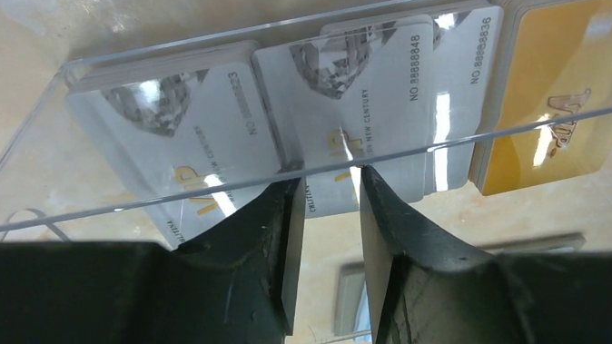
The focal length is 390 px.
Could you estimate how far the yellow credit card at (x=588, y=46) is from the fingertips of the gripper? approximately 9.6 centimetres
